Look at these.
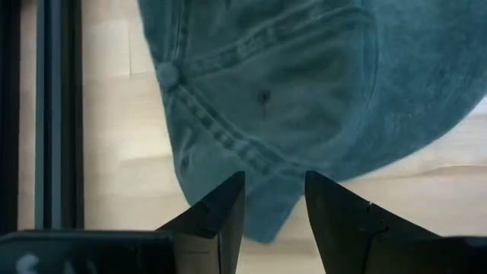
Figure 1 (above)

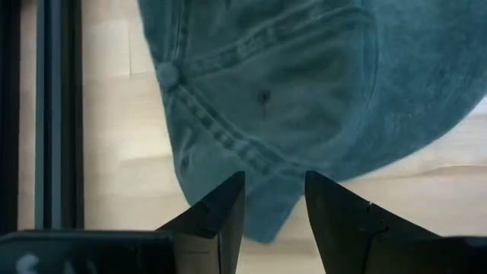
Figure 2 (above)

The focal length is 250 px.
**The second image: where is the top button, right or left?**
Left

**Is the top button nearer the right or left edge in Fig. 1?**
Left

